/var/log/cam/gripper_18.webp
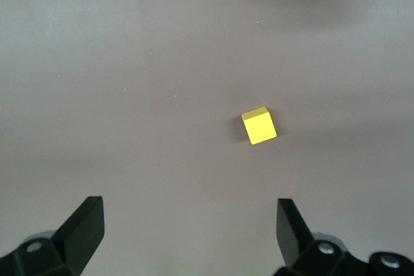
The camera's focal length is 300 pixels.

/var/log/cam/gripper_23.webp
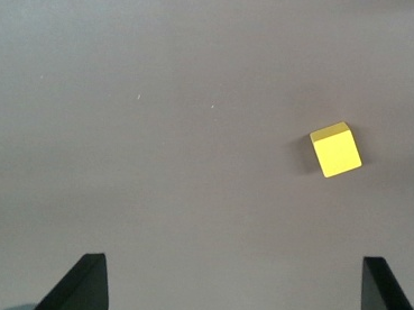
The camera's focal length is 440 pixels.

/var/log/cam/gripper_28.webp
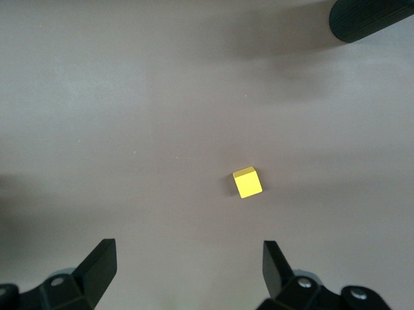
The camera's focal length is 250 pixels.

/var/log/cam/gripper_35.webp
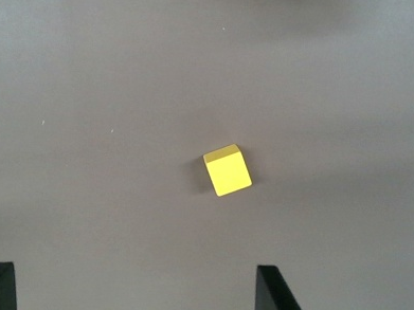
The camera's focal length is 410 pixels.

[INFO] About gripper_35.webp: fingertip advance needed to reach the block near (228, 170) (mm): 380
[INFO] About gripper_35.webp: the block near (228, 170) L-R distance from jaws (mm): right 96
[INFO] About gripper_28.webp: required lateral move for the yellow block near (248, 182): right
